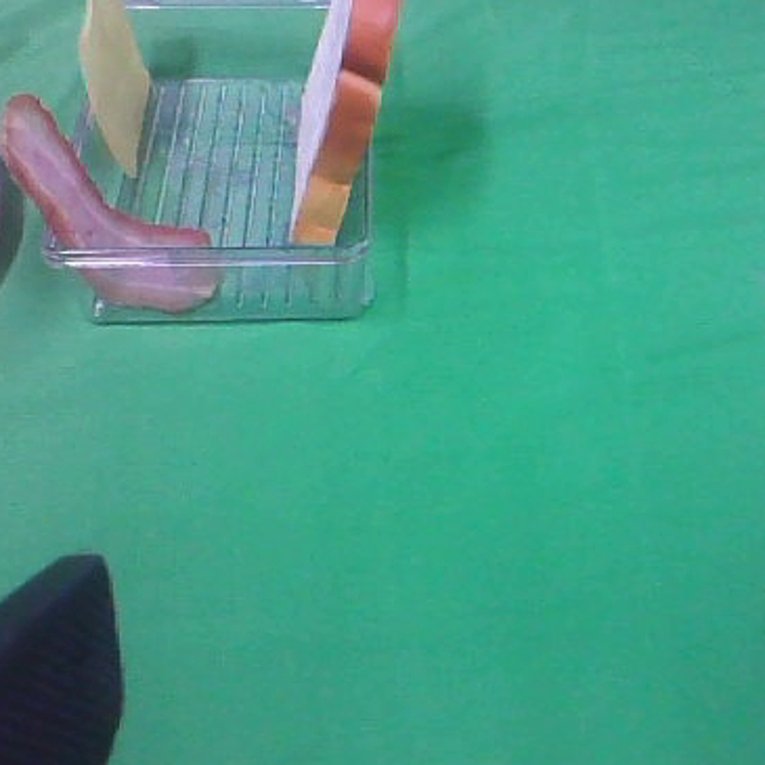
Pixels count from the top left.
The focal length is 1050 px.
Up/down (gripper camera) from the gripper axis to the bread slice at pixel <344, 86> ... up
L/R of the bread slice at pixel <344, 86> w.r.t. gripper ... left
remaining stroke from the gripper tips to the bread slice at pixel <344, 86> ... 12.9 inches
